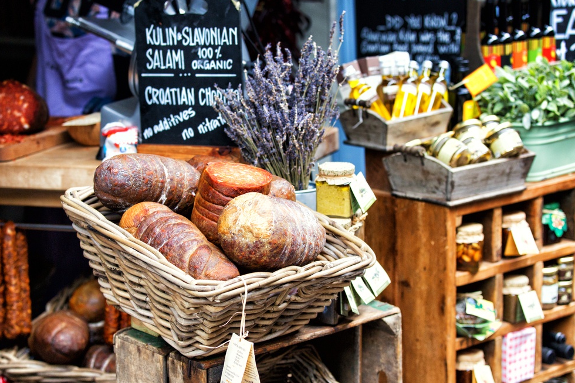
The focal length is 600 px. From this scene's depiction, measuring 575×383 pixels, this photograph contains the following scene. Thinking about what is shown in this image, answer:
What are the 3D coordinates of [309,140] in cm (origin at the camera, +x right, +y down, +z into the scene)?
(6, -13, 157)

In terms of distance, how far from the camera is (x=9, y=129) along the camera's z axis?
2.39 metres

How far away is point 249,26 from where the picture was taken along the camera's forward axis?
148 inches

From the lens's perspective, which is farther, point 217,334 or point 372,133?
point 372,133

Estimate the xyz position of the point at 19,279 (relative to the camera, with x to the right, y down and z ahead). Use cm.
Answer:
(-99, 32, 221)

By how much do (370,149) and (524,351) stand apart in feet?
2.95

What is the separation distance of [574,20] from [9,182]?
2.45m

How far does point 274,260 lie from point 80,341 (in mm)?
1248

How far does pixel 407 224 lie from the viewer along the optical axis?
203 centimetres

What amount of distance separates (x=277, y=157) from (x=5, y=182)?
3.59 ft

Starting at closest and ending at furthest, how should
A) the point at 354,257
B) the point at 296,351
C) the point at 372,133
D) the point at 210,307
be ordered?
the point at 210,307
the point at 354,257
the point at 296,351
the point at 372,133

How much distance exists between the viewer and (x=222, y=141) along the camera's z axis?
5.80ft

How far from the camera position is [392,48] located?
11.3 feet

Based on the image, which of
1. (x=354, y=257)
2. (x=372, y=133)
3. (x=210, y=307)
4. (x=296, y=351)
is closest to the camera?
(x=210, y=307)

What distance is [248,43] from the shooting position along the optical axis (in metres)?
2.23

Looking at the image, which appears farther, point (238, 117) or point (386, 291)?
point (386, 291)

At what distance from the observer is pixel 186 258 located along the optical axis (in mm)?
1134

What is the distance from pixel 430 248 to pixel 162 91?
3.22 feet

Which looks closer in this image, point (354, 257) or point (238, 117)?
point (354, 257)

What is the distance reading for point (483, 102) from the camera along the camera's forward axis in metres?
2.28

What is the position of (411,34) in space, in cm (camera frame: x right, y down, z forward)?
(69, -87, 334)

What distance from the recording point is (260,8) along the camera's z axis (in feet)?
12.2

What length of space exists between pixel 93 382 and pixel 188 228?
1.16 metres
